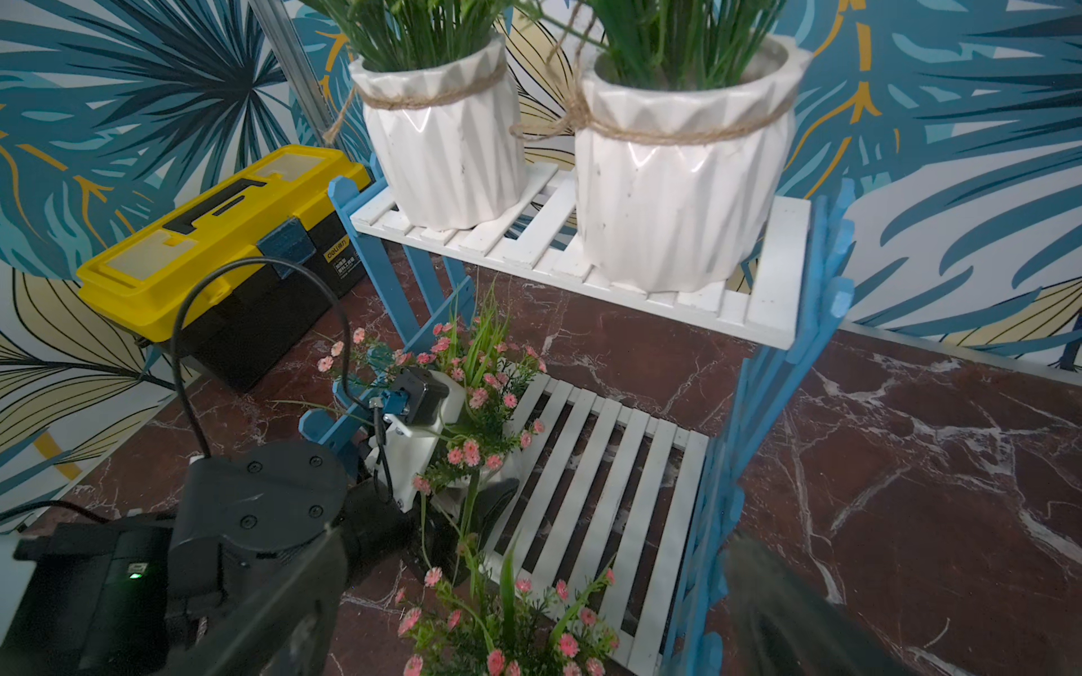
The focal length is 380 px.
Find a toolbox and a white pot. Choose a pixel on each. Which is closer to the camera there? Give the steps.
Toolbox: pixel (265, 212), depth ~ 50.2 cm
White pot: pixel (452, 160), depth ~ 20.4 cm
Depths: 20.4 < 50.2
Answer: white pot
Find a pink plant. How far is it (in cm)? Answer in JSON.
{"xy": [568, 646], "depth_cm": 21.7}
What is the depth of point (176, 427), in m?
0.516
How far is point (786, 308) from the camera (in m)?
0.169
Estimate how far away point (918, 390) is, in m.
0.434
